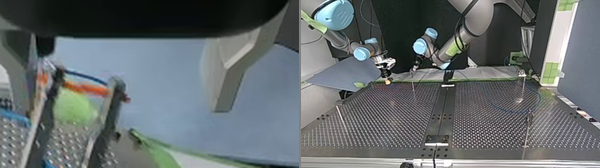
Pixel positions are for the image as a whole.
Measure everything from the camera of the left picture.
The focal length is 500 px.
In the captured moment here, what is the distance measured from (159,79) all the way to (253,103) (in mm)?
176

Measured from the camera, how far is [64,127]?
2.026 feet

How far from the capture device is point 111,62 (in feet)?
3.073

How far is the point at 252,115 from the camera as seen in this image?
0.894m

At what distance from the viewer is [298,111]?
94.9 centimetres

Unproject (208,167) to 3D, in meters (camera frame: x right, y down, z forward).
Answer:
(0.076, 0.109, 0.670)

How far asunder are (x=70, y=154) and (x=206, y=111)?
36.2 cm

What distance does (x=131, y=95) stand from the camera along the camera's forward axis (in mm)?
845

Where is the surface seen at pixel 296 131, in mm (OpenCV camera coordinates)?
(245, 79, 880)

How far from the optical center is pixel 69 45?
95.3 cm

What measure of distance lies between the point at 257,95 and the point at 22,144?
56.0 centimetres

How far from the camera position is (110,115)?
0.198 meters

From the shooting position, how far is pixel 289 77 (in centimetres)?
108.2

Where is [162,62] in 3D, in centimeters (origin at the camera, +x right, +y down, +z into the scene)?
(2.5, -4.2, 98.6)

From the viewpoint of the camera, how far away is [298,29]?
1.215 meters
